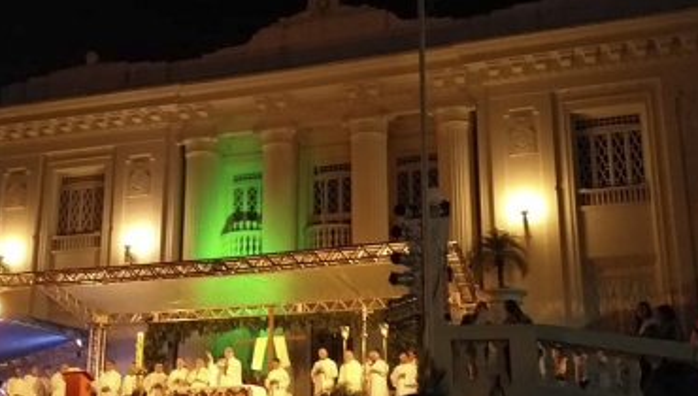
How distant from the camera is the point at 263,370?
2078 centimetres

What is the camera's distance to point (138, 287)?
20.4 m

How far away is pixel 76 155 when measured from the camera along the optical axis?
80.4 feet

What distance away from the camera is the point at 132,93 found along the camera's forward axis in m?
23.8

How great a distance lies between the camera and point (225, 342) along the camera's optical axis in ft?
72.6

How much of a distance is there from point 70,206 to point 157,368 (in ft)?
21.8

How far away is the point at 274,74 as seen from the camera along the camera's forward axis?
74.2ft

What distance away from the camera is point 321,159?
2337cm

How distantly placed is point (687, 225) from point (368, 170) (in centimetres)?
692

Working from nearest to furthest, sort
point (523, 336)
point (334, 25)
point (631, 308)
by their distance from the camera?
point (523, 336) → point (631, 308) → point (334, 25)

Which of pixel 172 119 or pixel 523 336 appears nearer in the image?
pixel 523 336

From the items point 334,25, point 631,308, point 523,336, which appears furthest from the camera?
point 334,25

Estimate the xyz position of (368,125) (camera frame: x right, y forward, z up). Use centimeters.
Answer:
(45, 2233, 168)

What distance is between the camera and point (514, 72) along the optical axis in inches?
855

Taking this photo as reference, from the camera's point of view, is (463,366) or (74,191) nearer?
(463,366)

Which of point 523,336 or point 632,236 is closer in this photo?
point 523,336

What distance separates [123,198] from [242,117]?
3571 millimetres

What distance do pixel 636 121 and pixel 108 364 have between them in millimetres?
12888

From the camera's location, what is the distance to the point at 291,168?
74.8 ft

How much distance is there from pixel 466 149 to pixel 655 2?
5222 millimetres

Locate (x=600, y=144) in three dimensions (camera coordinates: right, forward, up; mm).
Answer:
(5567, 21465, 1186)

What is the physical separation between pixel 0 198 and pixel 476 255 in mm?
12434

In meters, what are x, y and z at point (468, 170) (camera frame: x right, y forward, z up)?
(2.67, 21.58, 0.61)
